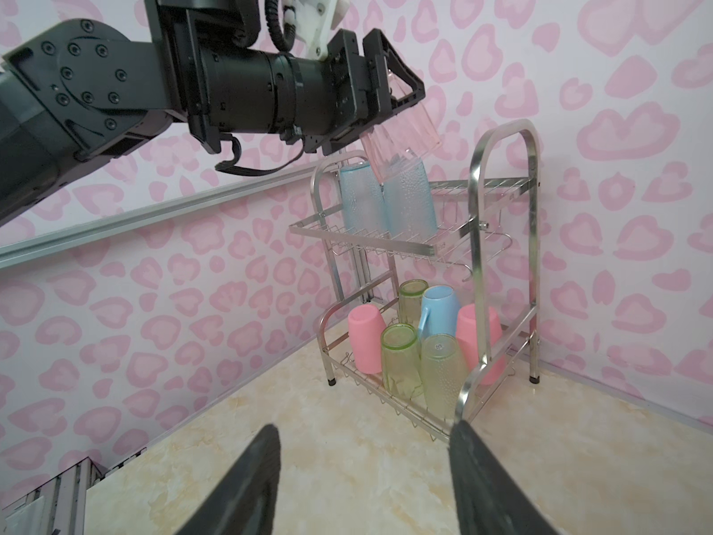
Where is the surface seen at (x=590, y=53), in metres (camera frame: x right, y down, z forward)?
(0.307, -0.263, 0.387)

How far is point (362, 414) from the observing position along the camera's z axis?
1.788 feet

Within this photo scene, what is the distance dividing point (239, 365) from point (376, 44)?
72.9 cm

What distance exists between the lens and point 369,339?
53.2 centimetres

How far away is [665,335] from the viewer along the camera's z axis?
42.2 cm

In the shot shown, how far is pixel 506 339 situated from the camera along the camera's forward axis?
0.41 meters

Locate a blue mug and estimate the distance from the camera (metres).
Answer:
(439,306), 0.529 metres

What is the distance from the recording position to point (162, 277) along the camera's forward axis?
63.6 cm

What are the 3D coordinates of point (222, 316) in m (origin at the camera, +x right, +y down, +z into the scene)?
(-0.321, 0.110, 0.722)

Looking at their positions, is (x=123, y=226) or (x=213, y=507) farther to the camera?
(x=123, y=226)

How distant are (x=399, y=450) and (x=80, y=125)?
0.51m

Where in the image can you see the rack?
[503, 194]

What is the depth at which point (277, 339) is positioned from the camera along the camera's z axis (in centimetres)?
82.2

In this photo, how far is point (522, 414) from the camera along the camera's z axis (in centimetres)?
47.7

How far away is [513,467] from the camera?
1.350 ft

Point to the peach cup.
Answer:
(403, 138)

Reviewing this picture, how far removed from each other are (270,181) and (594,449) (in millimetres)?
744

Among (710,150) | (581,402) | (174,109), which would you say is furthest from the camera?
(581,402)

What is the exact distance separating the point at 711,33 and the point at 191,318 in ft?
2.96
